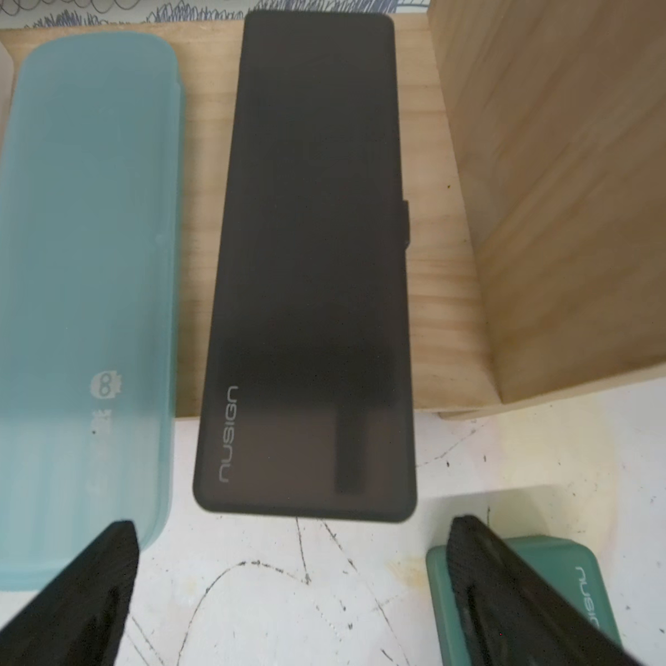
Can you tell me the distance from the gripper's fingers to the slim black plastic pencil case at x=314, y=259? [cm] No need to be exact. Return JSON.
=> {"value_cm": 8}
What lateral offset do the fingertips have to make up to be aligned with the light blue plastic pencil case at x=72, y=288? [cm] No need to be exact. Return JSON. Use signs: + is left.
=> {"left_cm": 8}
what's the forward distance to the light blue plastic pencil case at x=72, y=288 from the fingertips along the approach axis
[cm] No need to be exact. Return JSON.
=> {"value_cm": 7}
